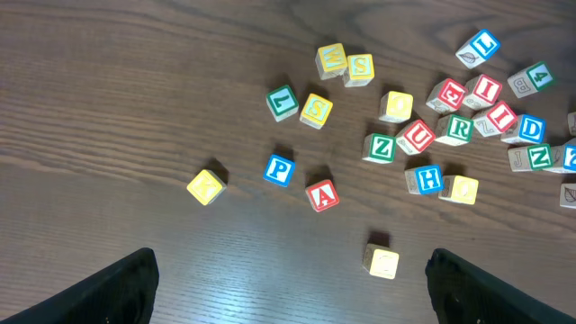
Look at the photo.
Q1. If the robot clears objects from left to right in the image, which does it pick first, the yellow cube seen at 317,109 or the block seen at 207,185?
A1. the block

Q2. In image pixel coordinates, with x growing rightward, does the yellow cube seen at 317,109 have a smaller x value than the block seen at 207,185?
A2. no

